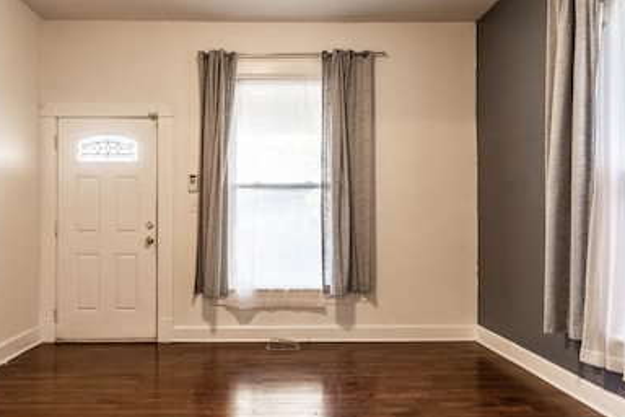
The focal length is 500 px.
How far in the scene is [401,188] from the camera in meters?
4.50

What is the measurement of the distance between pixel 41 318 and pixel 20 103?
5.90ft

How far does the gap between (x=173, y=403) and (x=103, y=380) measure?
2.30 feet

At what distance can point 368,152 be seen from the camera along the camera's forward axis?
14.3ft

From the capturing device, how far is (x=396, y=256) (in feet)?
14.6

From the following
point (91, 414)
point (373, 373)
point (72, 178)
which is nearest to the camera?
point (91, 414)

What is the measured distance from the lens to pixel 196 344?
414 cm

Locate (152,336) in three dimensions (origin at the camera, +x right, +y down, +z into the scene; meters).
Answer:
(-1.41, 1.12, 4.18)

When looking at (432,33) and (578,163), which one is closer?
(578,163)

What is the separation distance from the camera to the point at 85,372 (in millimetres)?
3301

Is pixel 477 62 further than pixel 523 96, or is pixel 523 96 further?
pixel 477 62

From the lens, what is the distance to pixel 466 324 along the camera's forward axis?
4.49m

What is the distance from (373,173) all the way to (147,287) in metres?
2.21

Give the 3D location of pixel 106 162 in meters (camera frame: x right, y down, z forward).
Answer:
(-1.81, -0.40, 4.22)

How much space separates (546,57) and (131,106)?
3.17 m

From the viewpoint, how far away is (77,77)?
4.22 metres

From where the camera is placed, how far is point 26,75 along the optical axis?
393 centimetres

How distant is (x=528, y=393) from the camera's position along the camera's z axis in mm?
3099

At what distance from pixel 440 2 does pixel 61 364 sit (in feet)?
13.3

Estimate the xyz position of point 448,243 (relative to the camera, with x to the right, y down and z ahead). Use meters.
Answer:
(1.18, 0.32, 4.53)

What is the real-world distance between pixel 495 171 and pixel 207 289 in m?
2.54

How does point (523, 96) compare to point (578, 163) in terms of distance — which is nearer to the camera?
point (578, 163)

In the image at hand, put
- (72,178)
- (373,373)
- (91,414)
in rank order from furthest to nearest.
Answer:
(72,178) > (373,373) > (91,414)
